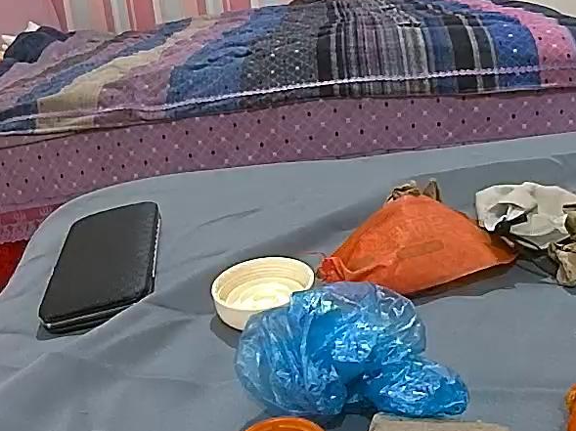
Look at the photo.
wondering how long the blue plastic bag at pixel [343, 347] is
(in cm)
8.3 cm end to end.
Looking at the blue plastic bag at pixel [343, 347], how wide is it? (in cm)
Somewhere near 5.6 cm.
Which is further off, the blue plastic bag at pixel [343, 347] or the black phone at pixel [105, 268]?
The more distant is the black phone.
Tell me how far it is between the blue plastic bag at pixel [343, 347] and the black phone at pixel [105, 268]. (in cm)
Roughly 22.9 cm.
